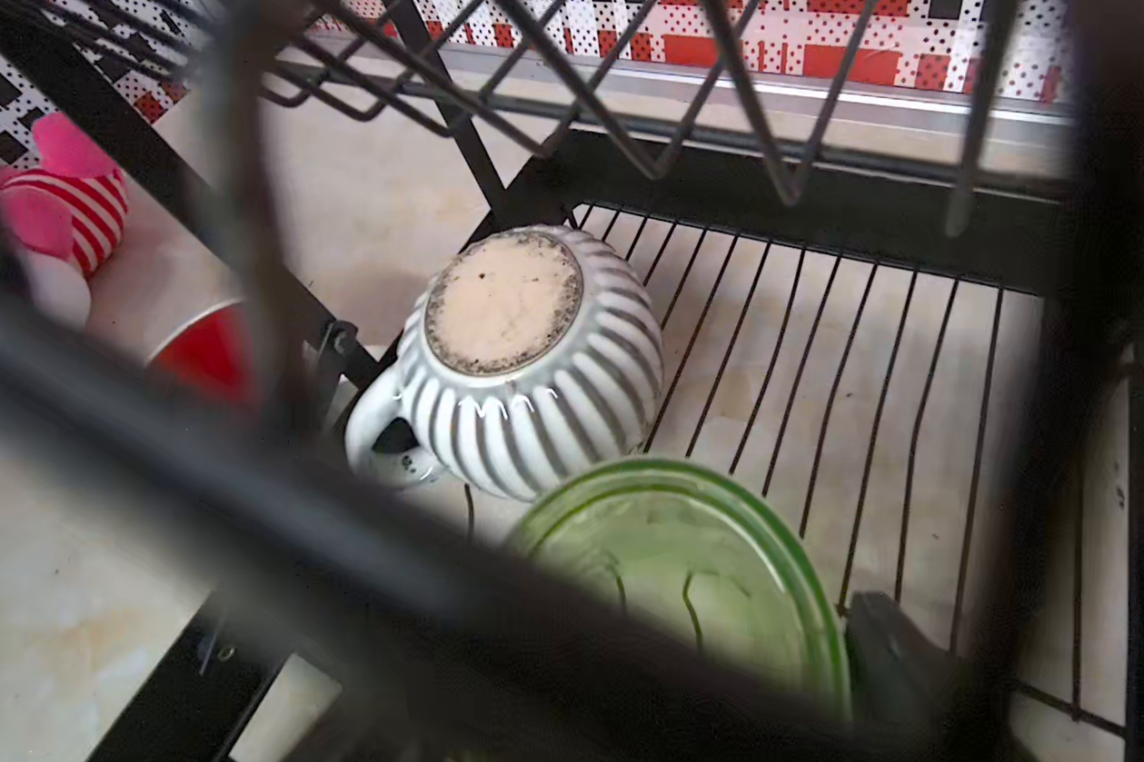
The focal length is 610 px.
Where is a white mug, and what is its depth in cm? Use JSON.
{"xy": [520, 384], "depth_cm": 20.6}
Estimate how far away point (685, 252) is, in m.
0.336
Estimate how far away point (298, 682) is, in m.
0.260
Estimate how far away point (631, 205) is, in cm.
33.2
